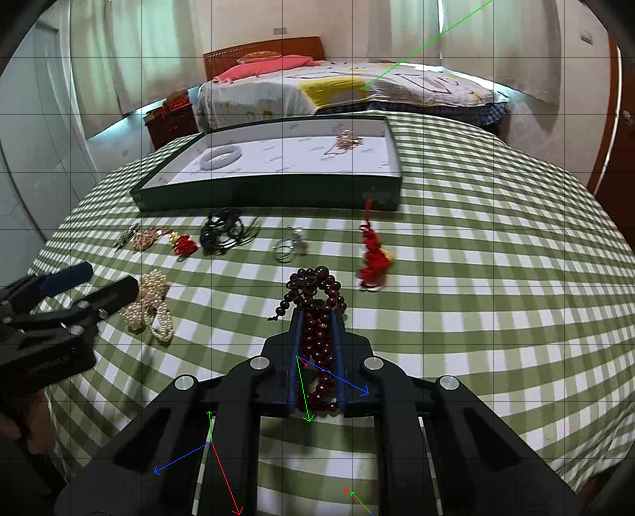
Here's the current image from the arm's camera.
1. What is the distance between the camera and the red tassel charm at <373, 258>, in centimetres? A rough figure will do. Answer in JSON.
{"value_cm": 16}
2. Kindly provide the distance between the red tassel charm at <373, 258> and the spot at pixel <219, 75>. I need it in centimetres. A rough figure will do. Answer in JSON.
{"value_cm": 254}
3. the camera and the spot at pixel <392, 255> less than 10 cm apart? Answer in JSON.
{"value": false}
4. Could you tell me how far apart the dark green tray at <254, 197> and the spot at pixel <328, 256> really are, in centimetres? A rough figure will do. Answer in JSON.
{"value_cm": 10}
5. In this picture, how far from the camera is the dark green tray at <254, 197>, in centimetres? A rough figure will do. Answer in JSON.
{"value_cm": 23}
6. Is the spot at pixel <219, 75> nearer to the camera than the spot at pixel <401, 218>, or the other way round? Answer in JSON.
{"value": "spot at pixel <401, 218>"}
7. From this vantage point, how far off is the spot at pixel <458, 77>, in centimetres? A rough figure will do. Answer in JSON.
{"value_cm": 106}
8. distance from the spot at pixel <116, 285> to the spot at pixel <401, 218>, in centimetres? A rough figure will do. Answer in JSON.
{"value_cm": 23}
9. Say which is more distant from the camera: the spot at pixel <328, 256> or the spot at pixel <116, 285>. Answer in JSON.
{"value": "spot at pixel <328, 256>"}
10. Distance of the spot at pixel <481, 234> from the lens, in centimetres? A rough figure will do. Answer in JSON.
{"value_cm": 19}
